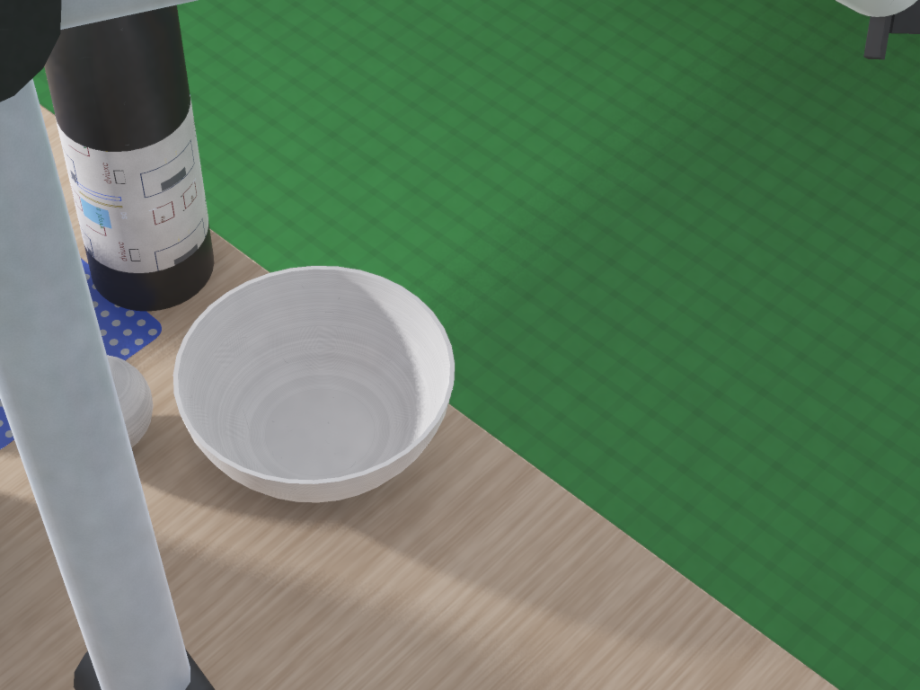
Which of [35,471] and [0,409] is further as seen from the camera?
[0,409]

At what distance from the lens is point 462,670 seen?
113.3 centimetres

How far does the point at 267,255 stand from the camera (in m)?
2.48

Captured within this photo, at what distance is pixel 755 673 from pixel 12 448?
0.50 meters

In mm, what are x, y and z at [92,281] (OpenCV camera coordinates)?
(-260, -45, 1332)

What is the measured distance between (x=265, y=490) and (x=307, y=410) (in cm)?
11.2

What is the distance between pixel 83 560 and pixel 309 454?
1.349ft

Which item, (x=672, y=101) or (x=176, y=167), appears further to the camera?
(x=672, y=101)

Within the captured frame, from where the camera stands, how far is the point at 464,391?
2336mm

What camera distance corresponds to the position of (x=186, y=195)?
49.48 inches

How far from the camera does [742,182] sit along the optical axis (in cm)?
257.0

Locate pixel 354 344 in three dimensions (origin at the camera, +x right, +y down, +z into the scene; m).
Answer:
(-0.071, 0.000, 1.270)

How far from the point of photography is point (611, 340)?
2.39 metres

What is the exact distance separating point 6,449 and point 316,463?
20.6cm

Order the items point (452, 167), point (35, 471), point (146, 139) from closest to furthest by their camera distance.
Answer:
point (35, 471) → point (146, 139) → point (452, 167)

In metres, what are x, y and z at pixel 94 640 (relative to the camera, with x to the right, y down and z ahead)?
(-0.172, 0.139, 0.887)

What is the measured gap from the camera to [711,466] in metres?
2.26

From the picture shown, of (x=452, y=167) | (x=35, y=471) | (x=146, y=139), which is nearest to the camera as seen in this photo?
(x=35, y=471)

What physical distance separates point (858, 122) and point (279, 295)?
157.3 centimetres

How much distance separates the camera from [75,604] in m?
0.87

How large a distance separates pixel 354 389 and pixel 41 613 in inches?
10.01

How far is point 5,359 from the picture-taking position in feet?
2.36
